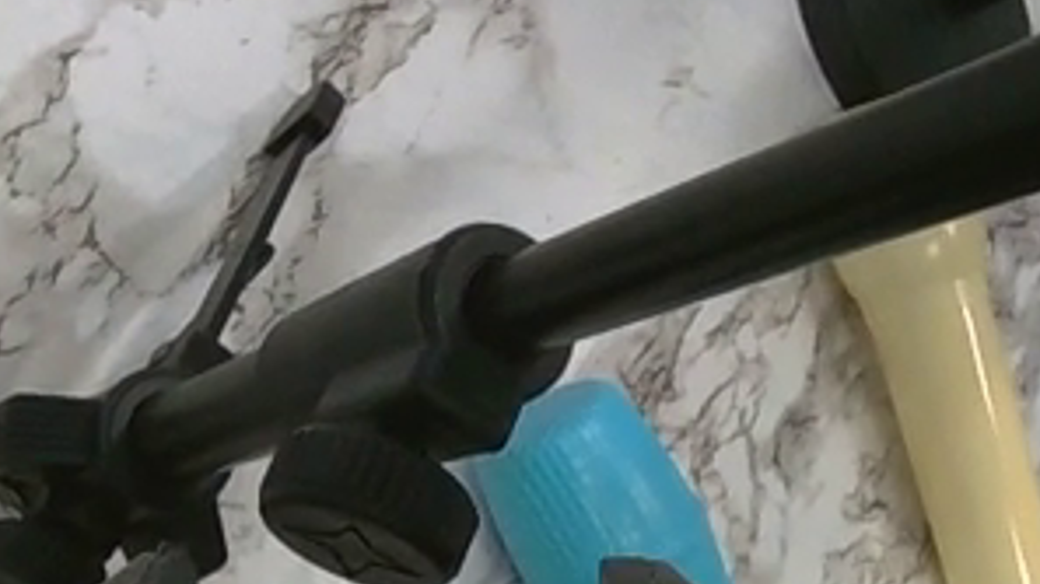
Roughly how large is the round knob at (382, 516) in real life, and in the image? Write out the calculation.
Physical span: about 2.1 cm
Endpoints: (272, 461), (463, 557)
Span in the image = sqrt((463 - 272)^2 + (557 - 461)^2) = 214 px
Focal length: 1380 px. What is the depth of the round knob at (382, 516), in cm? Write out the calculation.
Depth = focal length * physical span / span in the image = 1380 * 2.1 / 214 = 13.5 cm
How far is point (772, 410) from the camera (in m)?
0.40
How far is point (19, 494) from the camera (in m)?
0.21
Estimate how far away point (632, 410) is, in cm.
31.1
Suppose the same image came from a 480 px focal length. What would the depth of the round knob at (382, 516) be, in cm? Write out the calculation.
Depth = focal length * physical span / span in the image = 480 * 2.1 / 214 = 4.7 cm
